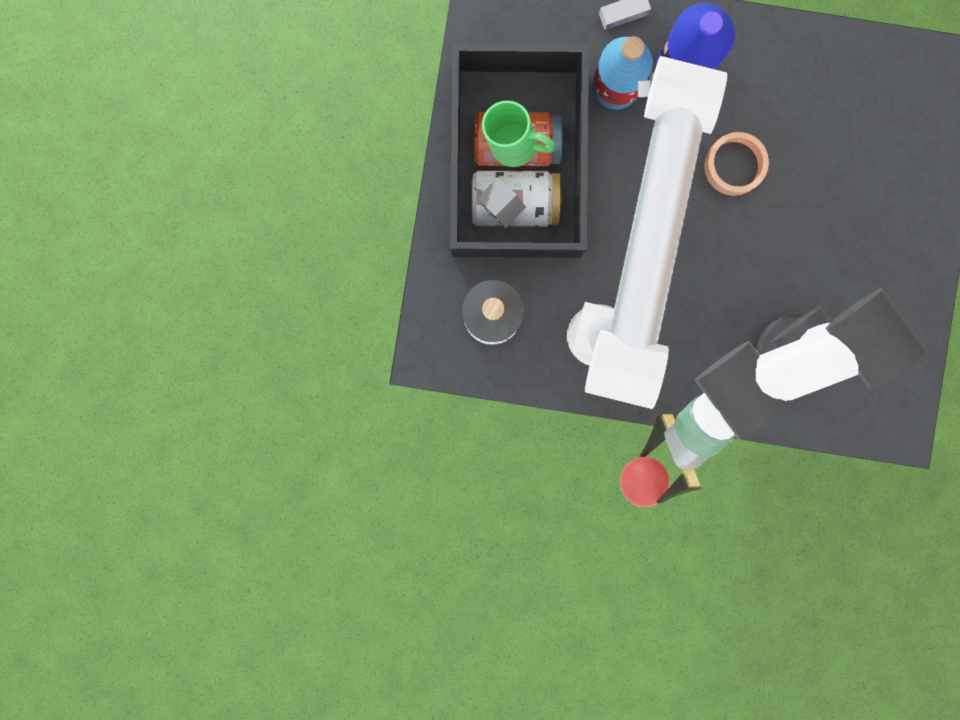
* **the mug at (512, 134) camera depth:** 8.2 feet
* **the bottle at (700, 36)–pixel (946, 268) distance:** 1.9 feet
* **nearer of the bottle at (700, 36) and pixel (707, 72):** pixel (707, 72)
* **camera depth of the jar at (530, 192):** 8.2 feet
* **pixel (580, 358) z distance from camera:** 8.4 feet
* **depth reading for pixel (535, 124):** 8.3 feet
